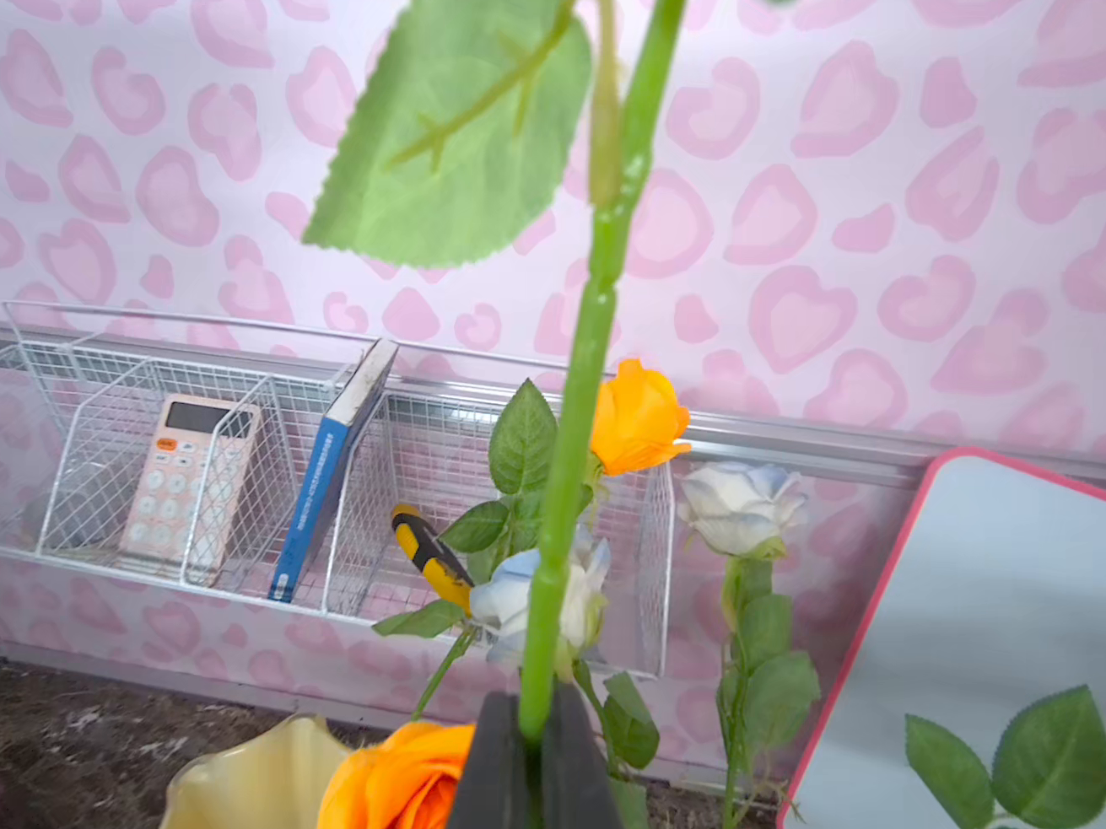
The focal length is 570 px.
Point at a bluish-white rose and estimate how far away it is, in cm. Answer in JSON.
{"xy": [741, 503], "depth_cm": 32.2}
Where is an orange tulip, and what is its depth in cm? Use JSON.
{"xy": [640, 422], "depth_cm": 31.2}
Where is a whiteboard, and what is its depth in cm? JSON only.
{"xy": [1051, 587], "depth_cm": 36.7}
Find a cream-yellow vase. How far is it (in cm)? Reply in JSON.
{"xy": [247, 794], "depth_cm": 36.5}
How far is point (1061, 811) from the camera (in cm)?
23.8
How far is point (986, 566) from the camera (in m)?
0.387
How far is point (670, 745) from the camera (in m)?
0.618
